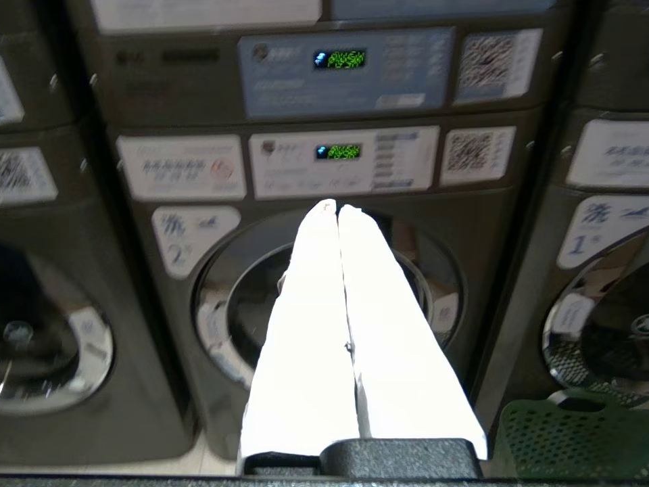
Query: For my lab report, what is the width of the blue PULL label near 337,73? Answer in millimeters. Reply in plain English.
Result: In reality, the blue PULL label near 337,73 is 104 mm wide.
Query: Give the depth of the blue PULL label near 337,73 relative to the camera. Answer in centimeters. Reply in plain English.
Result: Relative to the camera, the blue PULL label near 337,73 sits at a depth of 59.6 cm.
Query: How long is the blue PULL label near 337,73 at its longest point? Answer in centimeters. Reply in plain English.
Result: The longest measurement of the blue PULL label near 337,73 is around 28.0 cm.
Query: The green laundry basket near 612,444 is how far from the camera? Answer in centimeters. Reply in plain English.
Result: The estimated depth of the green laundry basket near 612,444 from the camera is 105.2 cm.
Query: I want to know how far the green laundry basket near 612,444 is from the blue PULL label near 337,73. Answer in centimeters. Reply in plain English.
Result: The real-world distance between the green laundry basket near 612,444 and the blue PULL label near 337,73 is approximately 109.5 cm.
